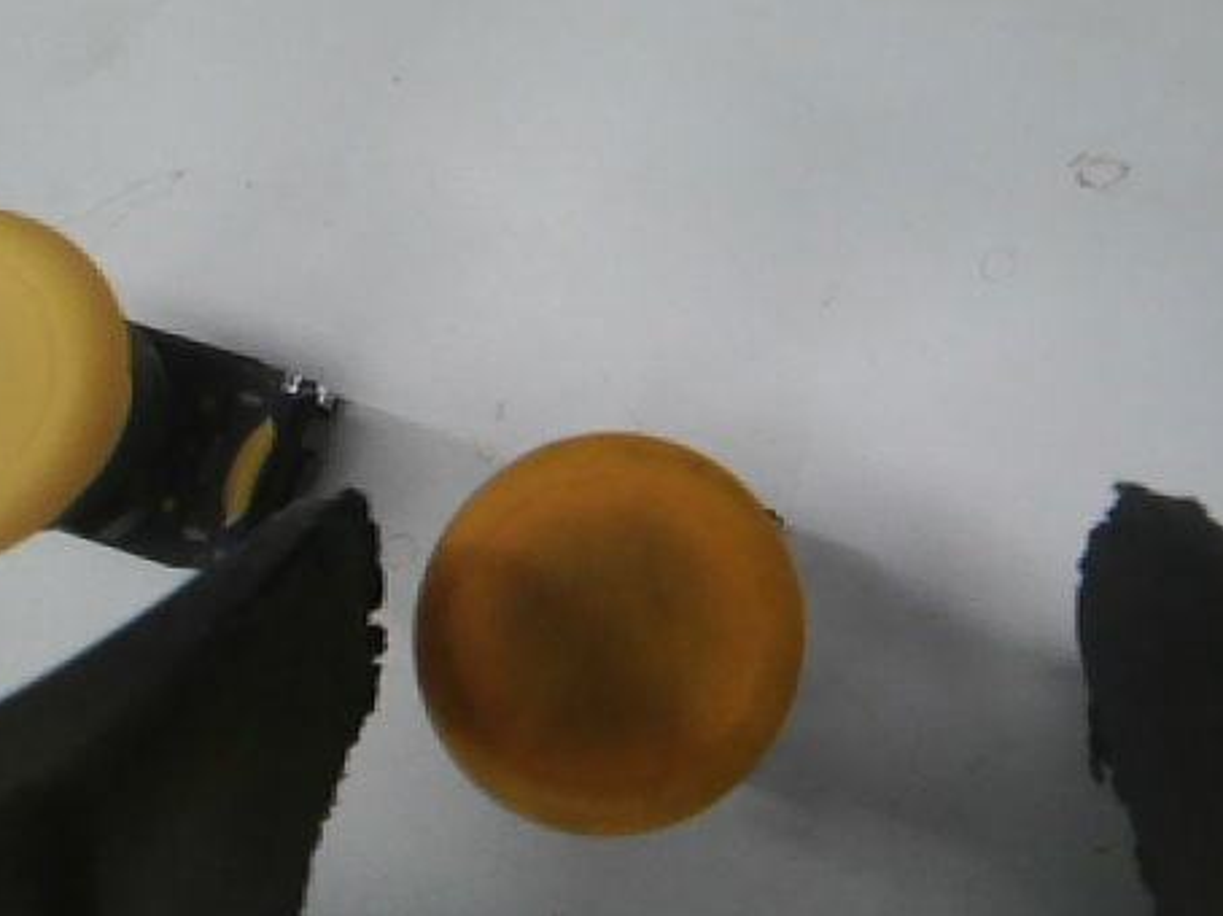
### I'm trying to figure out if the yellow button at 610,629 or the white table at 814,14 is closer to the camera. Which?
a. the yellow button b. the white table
a

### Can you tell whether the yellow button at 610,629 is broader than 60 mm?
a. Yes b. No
b

